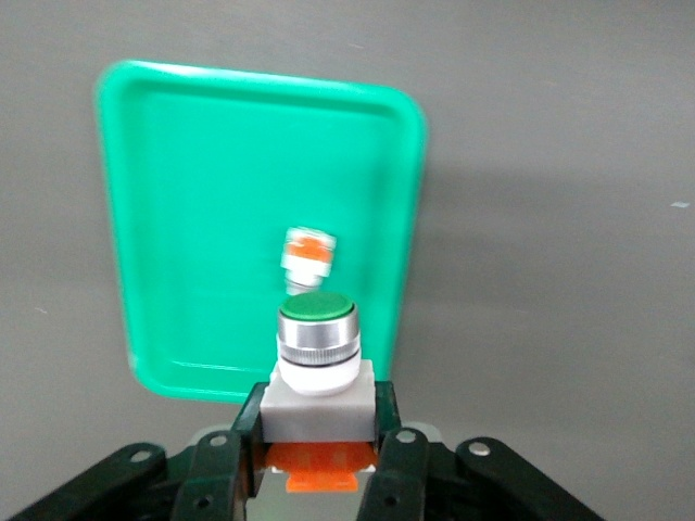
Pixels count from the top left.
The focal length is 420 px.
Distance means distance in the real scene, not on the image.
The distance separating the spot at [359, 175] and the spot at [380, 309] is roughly 13.1 cm.
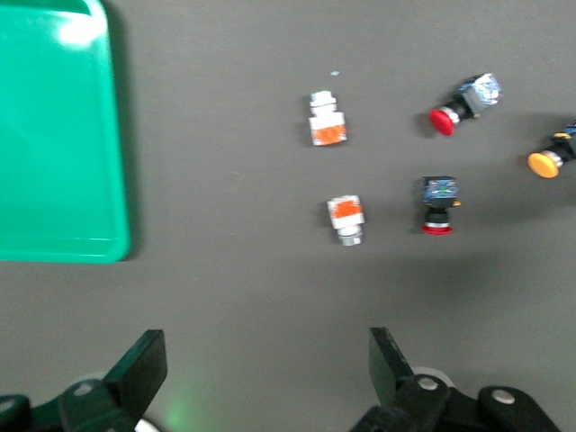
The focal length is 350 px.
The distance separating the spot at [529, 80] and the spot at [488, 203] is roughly 16.2 cm.
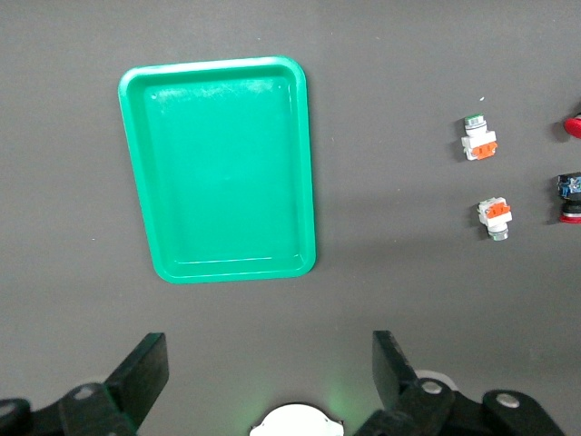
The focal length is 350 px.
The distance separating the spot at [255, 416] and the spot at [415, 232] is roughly 47.9 cm.
